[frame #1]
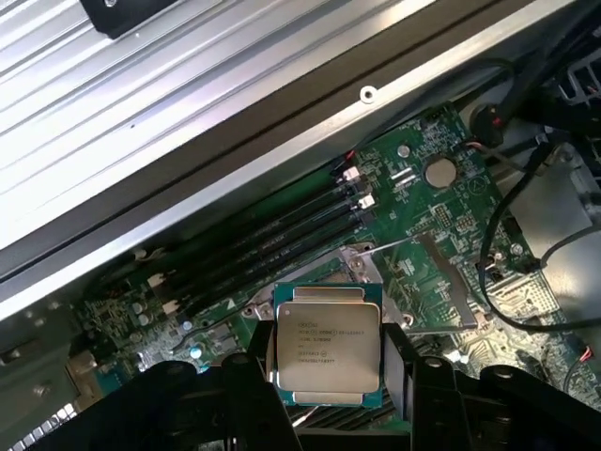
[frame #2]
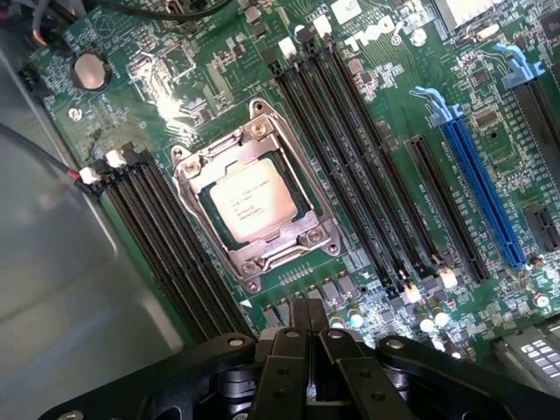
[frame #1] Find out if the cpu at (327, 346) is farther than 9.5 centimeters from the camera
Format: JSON {"estimate": true}
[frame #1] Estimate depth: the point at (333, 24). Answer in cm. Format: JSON {"estimate_cm": 27}
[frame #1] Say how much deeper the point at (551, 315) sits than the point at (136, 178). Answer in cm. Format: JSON {"estimate_cm": 14}
